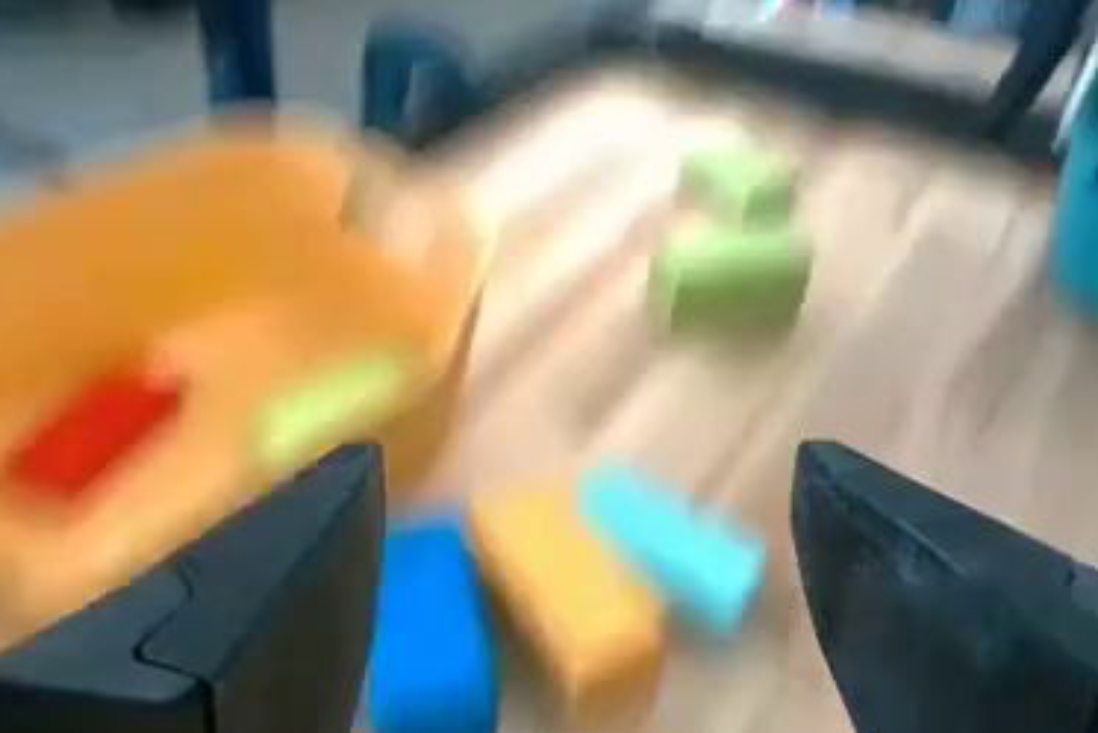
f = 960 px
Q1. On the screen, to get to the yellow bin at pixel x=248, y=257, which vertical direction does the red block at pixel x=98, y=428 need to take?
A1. up

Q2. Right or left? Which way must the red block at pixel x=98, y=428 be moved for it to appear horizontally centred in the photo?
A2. right

